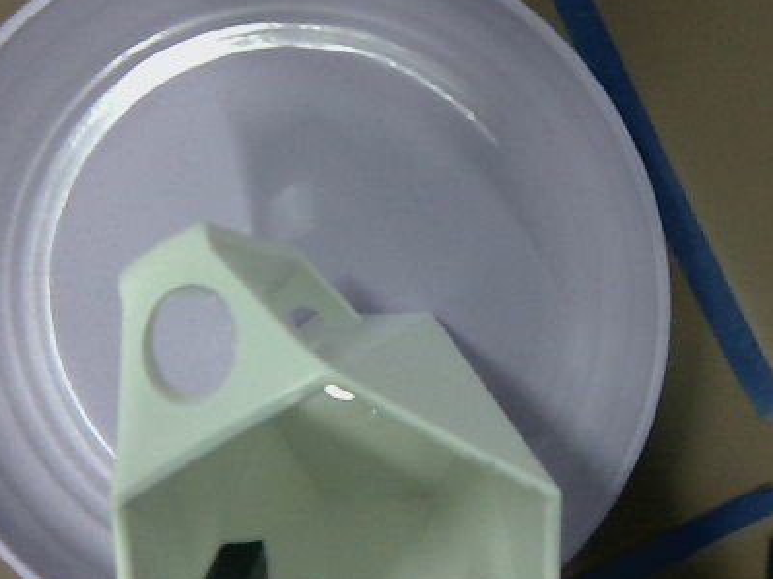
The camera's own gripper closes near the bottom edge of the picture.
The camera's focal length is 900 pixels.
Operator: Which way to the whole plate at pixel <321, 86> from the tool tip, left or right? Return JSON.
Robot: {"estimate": "left"}
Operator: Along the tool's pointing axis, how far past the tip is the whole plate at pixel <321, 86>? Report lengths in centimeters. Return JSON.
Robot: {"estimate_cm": 9.1}
